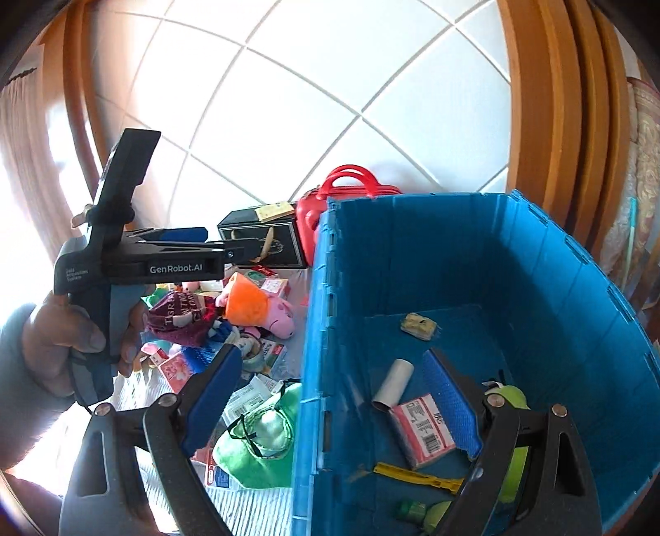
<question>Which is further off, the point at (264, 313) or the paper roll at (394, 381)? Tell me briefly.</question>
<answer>It's the point at (264, 313).</answer>
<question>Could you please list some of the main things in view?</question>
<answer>Blue bin, grippers, small boxes, green pouch, red case, soft toy</answer>
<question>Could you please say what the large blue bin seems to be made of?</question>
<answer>The large blue bin seems to be made of plastic.</answer>
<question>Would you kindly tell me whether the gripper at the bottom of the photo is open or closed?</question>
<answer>The gripper is open, with its two jaws spread wide apart.</answer>
